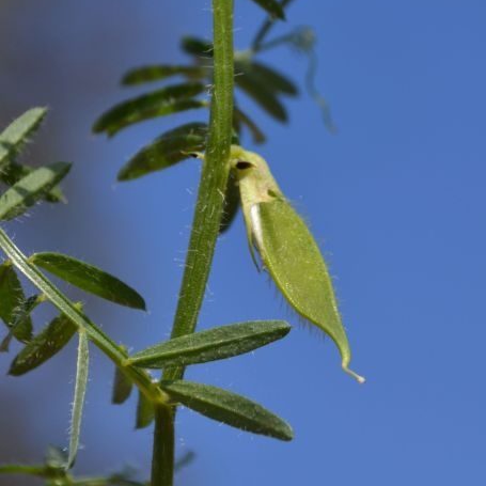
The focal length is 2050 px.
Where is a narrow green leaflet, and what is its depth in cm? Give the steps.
Pixel: (213, 345)
Opposite edges: (131, 362), (289, 328)
Size in pixels = √((289 − 131)² + (362 − 328)²) = 162 px
Real size ≈ 1.7 cm
Depth = focal length × real size / size in pixels = 2050 × 1.7 / 162 = 21.5 cm
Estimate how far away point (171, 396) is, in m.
0.22
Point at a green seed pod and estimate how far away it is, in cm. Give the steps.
Pixel: (287, 250)
Opposite edges: (234, 147), (358, 380)
Size in pixels = √((358 − 234)² + (380 − 147)²) = 264 px
Real size ≈ 3.0 cm
Depth = focal length × real size / size in pixels = 2050 × 3.0 / 264 = 23.3 cm
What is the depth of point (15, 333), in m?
0.24
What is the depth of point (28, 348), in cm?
24.0
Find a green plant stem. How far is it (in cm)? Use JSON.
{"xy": [220, 118], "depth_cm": 22.8}
